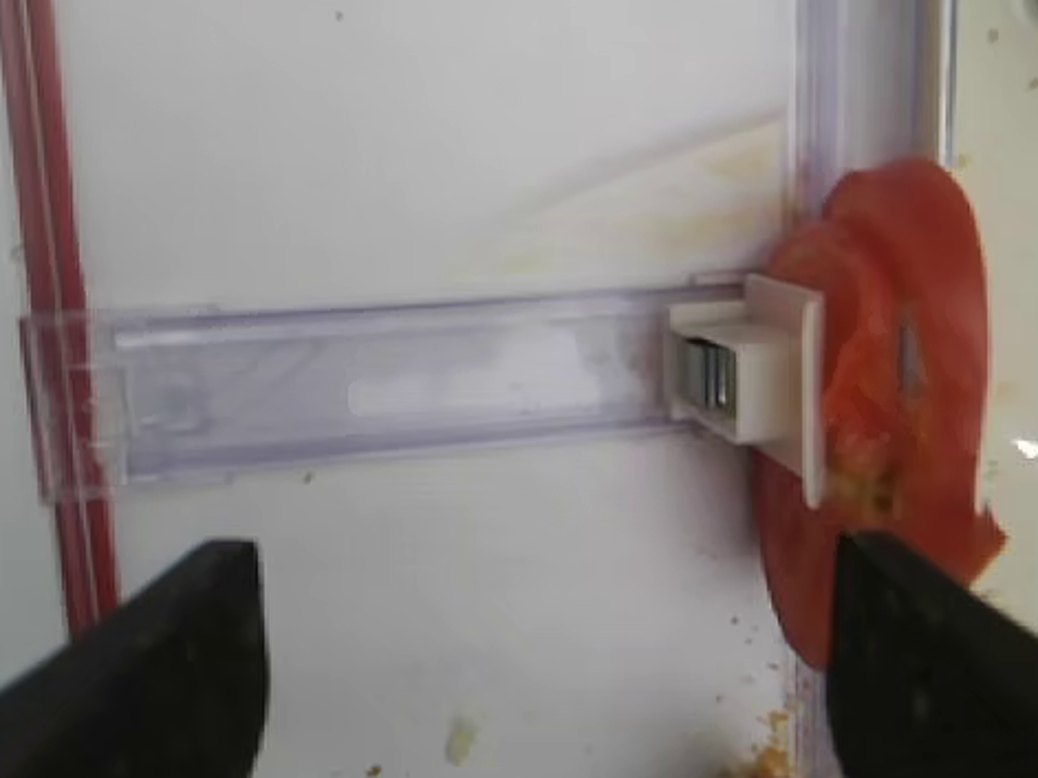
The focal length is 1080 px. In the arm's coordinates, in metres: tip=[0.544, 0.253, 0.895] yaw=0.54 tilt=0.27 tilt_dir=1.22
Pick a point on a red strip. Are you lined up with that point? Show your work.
Red strip: at (67, 452)
Where the gripper would land: (423, 380)
Gap right in the image ≈ -0.074 m
Gap up in the image ≈ -0.011 m
Image right, in the arm's axes = (cos(yaw), sin(yaw)) = (cos(0.54), sin(0.54)) = (0.858, 0.514)
Image up, in the arm's axes = (-sin(yaw), cos(yaw)) = (-0.514, 0.858)
Move = gap right × image right + gap up × image up = -0.074 × (0.858, 0.514) + (-0.011) × (-0.514, 0.858) = (-0.058, -0.047) m
Target = tip + move = (0.544, 0.253) + (-0.058, -0.047) = (0.486, 0.206) m
Length of the move = √((-0.058)² + (-0.047)²) = 0.075 m
Lined up (within 0.02 m)? 0.075 ≥ 0.02, so no
